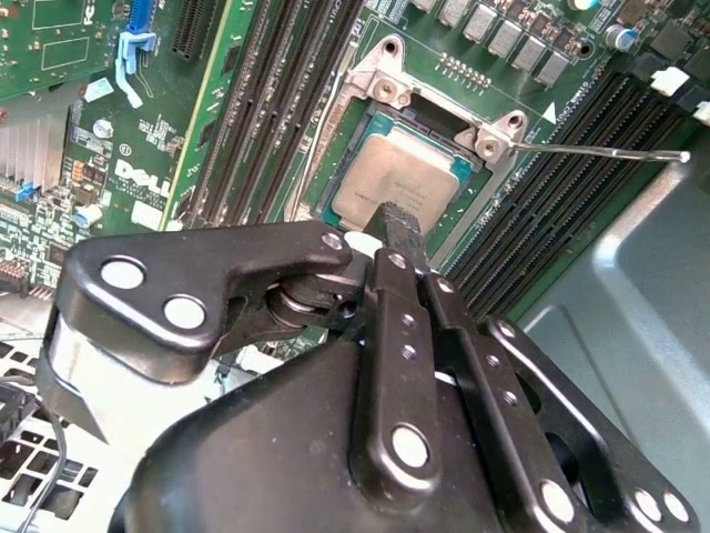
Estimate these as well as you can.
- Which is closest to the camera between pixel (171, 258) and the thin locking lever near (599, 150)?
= pixel (171, 258)
